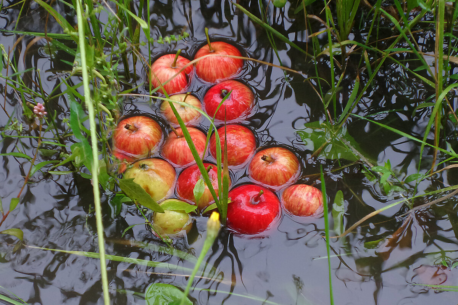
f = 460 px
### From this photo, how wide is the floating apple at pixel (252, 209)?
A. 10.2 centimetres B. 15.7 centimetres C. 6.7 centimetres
C. 6.7 centimetres

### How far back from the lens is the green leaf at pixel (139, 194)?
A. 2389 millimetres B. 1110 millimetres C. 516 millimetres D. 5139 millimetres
C. 516 millimetres

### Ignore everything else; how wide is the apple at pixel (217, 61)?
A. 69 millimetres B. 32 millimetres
A. 69 millimetres

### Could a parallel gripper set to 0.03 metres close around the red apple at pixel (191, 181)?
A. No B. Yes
A. No

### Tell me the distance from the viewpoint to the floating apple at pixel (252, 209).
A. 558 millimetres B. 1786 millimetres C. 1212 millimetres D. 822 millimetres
A. 558 millimetres

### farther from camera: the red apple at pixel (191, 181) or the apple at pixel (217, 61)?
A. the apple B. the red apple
A. the apple

